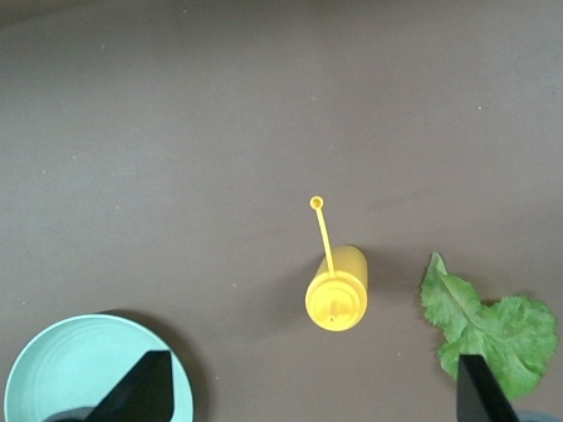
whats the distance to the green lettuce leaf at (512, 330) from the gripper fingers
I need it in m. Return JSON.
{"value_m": 0.384}
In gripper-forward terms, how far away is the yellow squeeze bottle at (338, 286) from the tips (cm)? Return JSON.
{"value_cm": 19.6}
